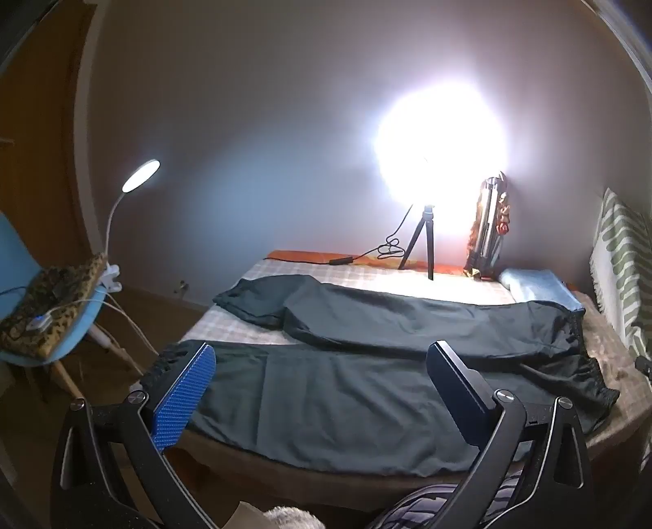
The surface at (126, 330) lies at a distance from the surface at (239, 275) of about 28 inches.
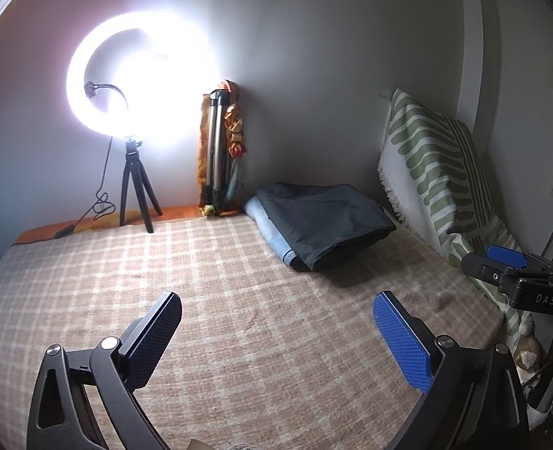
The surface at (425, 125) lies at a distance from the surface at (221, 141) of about 24 inches.
